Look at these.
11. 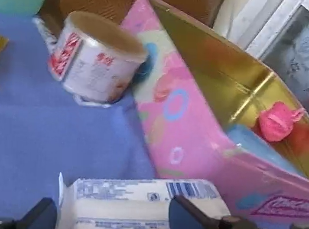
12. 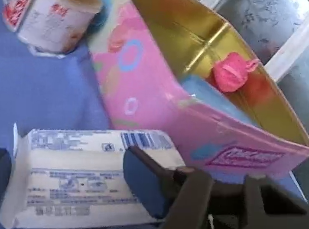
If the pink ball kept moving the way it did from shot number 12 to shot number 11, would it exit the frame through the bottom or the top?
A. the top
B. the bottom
B
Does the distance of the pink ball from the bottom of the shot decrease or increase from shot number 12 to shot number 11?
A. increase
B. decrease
B
